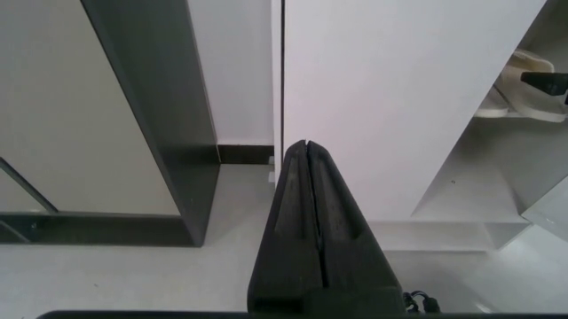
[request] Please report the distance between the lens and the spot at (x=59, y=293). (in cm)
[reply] That's 58.5 centimeters.
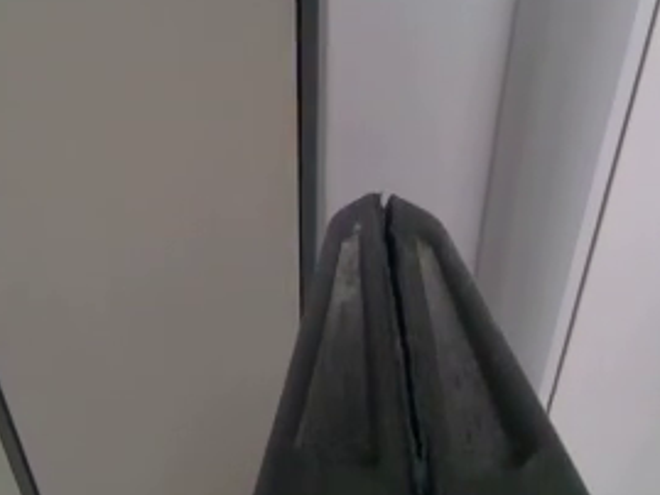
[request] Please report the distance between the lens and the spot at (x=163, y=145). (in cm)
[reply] That's 48.3 centimeters.
